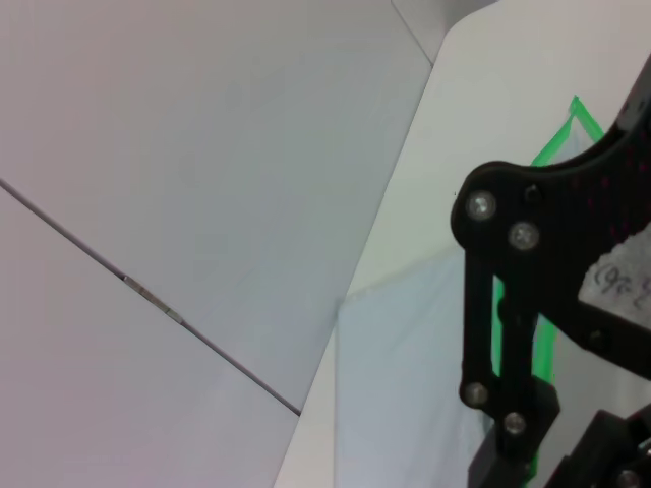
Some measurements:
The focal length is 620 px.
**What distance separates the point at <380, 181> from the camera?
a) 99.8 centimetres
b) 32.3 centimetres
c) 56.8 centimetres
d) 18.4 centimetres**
c

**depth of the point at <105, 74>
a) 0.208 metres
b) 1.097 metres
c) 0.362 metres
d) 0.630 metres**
c

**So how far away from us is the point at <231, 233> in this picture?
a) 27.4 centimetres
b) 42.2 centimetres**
b

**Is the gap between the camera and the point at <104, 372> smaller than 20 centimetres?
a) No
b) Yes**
a

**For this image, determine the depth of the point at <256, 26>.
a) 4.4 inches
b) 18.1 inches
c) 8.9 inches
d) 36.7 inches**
b

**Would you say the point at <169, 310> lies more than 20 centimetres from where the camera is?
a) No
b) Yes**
b

